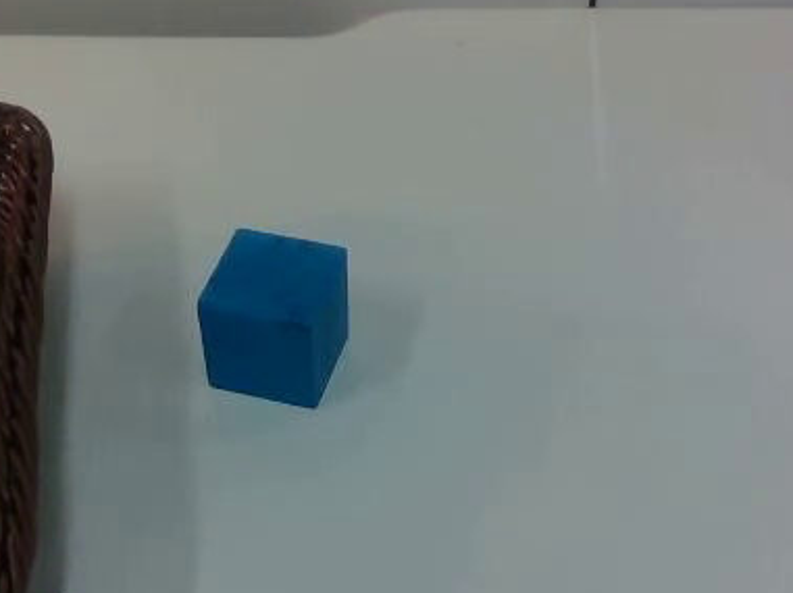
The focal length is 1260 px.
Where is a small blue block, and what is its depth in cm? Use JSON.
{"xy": [273, 304], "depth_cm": 49.7}
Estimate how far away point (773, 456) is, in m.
0.50
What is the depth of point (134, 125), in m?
0.67
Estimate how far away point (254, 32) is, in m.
0.76
